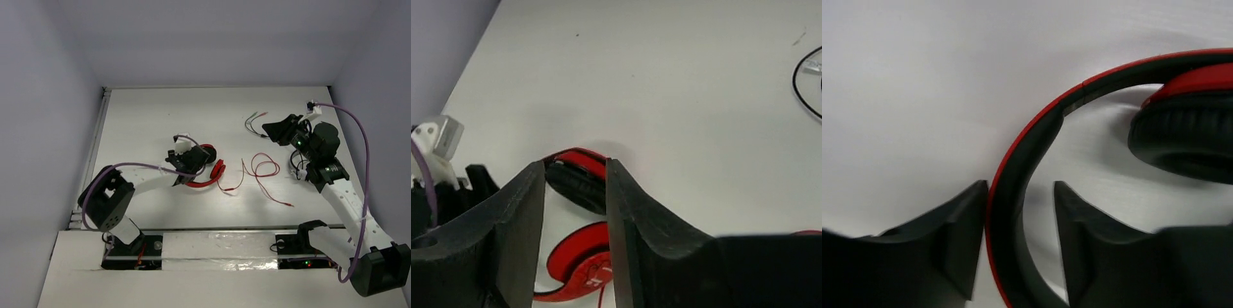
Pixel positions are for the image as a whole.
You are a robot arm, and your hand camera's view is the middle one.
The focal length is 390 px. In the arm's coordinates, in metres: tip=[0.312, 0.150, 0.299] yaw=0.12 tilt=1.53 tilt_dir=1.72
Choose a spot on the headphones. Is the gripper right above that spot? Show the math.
Headphones: pixel (588, 257)
Where the gripper would land: (763, 298)
Error right in the image ≈ -0.156 m
Error up in the image ≈ 0.054 m
Image right, in the arm's axes = (cos(yaw), sin(yaw)) = (cos(0.12), sin(0.12)) = (0.993, 0.120)
Image up, in the arm's axes = (-sin(yaw), cos(yaw)) = (-0.120, 0.993)
Move = error right × image right + error up × image up = -0.156 × (0.993, 0.120) + 0.054 × (-0.120, 0.993) = (-0.161, 0.035) m
New position = tip + move = (0.312, 0.150) + (-0.161, 0.035) = (0.151, 0.185) m
Distance to move = √((-0.161)² + 0.035²) = 0.165 m
Lined up (within 0.02 m)? 0.165 ≥ 0.02, so no
